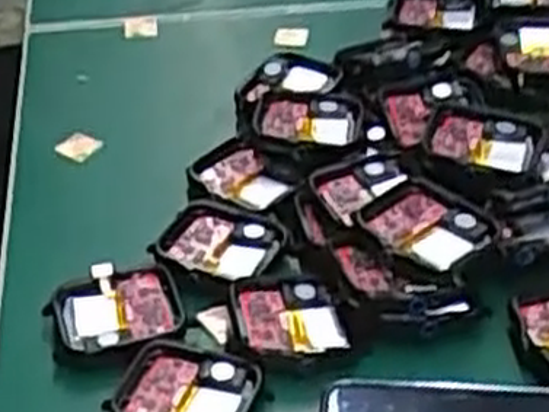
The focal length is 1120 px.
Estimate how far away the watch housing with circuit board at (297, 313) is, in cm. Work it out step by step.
Edges: (231, 319), (345, 319)
True size ≈ 3.8 cm
Size in pixels = 345 - 231 = 114 px
Distance from the camera = focal length × true size / size in pixels = 1120 × 3.8 / 114 = 37.3 cm
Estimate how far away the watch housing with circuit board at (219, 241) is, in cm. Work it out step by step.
Edges: (166, 228), (274, 262)
True size ≈ 4.2 cm
Size in pixels = √((274 - 166)² + (262 - 228)²) = 113 px
Distance from the camera = focal length × true size / size in pixels = 1120 × 4.2 / 113 = 41.6 cm
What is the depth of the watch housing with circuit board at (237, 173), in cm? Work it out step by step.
Edges: (190, 165), (295, 190)
True size ≈ 4.2 cm
Size in pixels = √((295 - 190)² + (190 - 165)²) = 108 px
Distance from the camera = focal length × true size / size in pixels = 1120 × 4.2 / 108 = 43.6 cm
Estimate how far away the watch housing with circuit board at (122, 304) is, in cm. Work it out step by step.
Edges: (43, 310), (183, 310)
True size ≈ 4.8 cm
Size in pixels = 183 - 43 = 140 px
Distance from the camera = focal length × true size / size in pixels = 1120 × 4.8 / 140 = 38.4 cm
